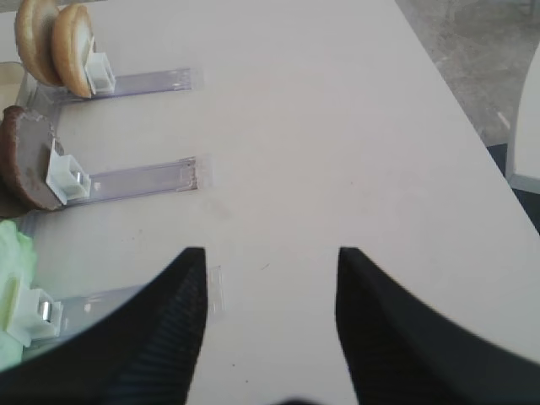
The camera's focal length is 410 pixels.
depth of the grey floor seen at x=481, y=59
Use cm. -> 167.8
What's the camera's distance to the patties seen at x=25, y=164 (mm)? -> 285
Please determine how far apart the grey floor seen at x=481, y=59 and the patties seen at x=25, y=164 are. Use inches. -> 70.7
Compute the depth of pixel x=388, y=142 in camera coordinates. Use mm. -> 395
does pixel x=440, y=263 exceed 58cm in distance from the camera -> no
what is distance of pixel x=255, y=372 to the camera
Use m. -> 0.270
